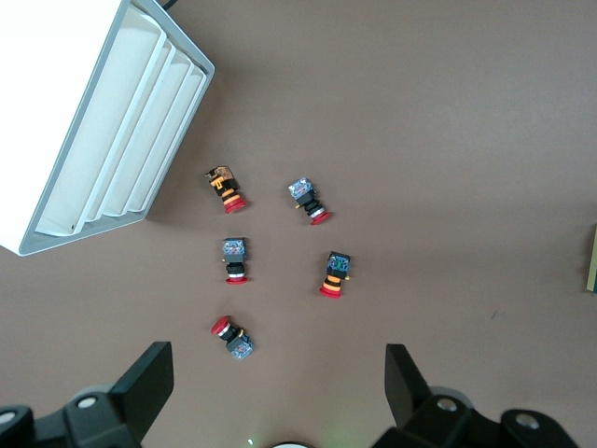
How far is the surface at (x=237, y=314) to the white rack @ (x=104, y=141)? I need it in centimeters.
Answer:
38.5
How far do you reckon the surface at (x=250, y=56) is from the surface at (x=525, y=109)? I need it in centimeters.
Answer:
46.5
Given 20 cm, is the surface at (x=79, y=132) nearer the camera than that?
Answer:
Nope.
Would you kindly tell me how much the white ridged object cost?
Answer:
I'm sorry, but the photo can't tell me what it cost.
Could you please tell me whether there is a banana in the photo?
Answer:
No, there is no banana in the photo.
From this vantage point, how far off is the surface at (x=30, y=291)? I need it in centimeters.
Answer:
66.2
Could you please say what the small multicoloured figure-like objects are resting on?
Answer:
They are resting on a plain brownish-grey surface.
